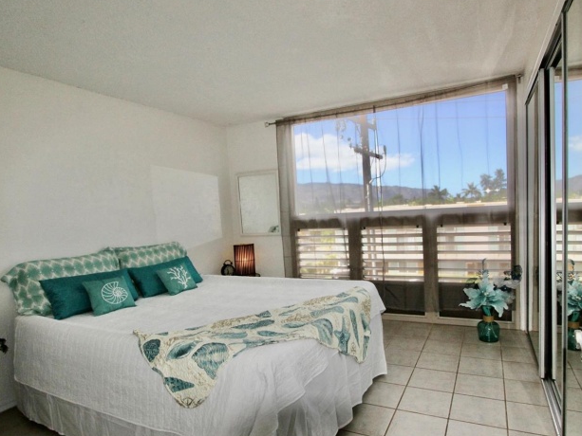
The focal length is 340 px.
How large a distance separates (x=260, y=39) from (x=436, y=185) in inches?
89.4

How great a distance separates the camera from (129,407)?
1.84 m

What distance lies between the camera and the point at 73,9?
2.17m

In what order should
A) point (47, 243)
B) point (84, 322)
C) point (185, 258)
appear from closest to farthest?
point (84, 322), point (47, 243), point (185, 258)

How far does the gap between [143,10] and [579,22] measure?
227cm

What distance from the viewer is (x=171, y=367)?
1723 mm

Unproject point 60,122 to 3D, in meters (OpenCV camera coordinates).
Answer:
(-1.99, -0.83, 3.22)

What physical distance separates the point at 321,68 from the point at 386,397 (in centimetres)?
271

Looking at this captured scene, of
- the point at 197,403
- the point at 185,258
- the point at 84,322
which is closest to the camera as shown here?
the point at 197,403

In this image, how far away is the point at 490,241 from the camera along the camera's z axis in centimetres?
338

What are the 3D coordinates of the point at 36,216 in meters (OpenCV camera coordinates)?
(-2.05, -0.01, 3.01)

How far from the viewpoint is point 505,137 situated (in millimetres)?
3255

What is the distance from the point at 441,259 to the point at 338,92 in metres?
2.12

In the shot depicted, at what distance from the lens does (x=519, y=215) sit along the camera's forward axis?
10.6ft

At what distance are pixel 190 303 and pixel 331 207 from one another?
211 centimetres

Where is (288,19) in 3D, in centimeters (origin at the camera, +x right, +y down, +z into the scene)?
(-1, -129, 228)

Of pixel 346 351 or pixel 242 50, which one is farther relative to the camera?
pixel 242 50

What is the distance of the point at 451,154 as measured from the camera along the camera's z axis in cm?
349

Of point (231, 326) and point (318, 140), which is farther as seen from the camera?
point (318, 140)

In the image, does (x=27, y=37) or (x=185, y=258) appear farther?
(x=185, y=258)

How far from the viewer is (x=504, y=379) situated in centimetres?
240

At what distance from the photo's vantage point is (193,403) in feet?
5.27

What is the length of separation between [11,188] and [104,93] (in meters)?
1.23
